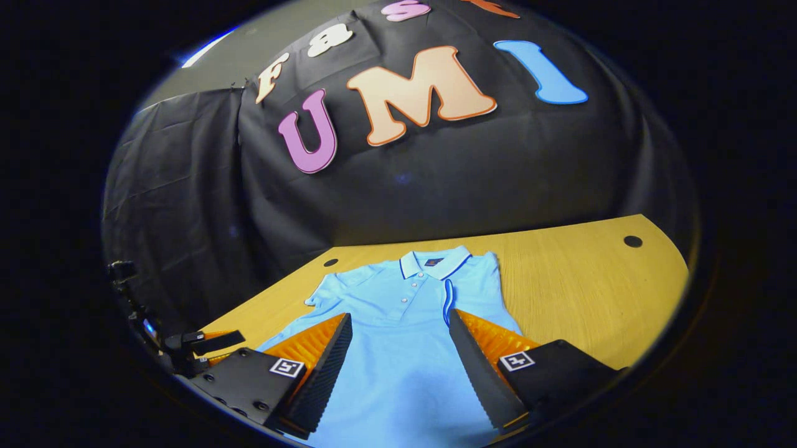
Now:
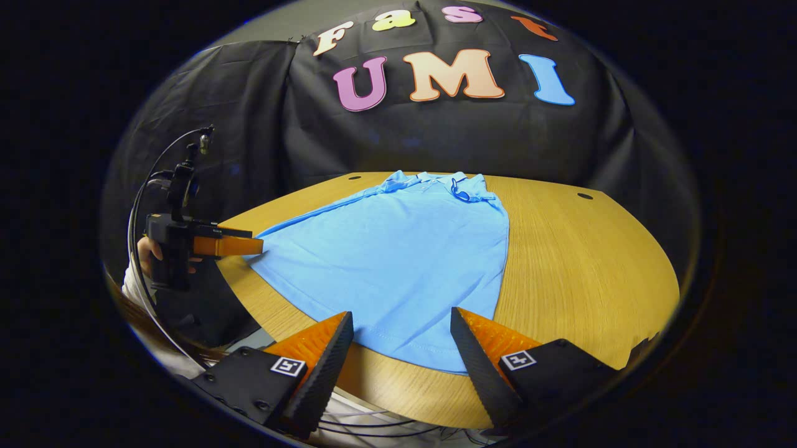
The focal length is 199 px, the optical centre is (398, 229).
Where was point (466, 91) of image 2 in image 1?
[441, 112]
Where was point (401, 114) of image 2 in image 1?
[363, 169]
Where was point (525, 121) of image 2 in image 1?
[537, 138]
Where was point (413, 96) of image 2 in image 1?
[371, 138]
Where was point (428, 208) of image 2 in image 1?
[411, 371]
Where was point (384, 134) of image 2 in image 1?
[352, 199]
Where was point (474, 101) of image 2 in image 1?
[456, 126]
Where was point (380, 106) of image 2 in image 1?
[336, 161]
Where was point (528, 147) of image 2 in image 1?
[550, 179]
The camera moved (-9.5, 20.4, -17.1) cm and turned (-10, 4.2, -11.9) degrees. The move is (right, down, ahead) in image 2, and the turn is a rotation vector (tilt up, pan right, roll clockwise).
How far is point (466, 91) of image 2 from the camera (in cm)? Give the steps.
In image 1: (441, 112)
Lens distortion: too large to triangulate
Depth by eye ≈ 52.6 cm
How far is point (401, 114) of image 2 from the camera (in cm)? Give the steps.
In image 1: (363, 169)
Lens distortion: too large to triangulate
Depth by eye ≈ 66.9 cm
